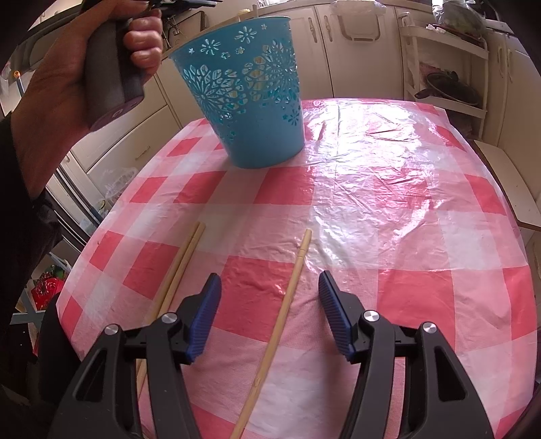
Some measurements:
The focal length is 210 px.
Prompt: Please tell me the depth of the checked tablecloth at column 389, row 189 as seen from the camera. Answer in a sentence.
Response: The checked tablecloth at column 389, row 189 is at a depth of 16.1 cm.

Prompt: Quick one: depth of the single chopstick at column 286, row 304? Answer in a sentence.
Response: The single chopstick at column 286, row 304 sits 12.3 cm from the camera.

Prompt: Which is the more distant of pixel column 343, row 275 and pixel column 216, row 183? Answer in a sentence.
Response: Of pixel column 343, row 275 and pixel column 216, row 183, the camera is farther from pixel column 216, row 183.

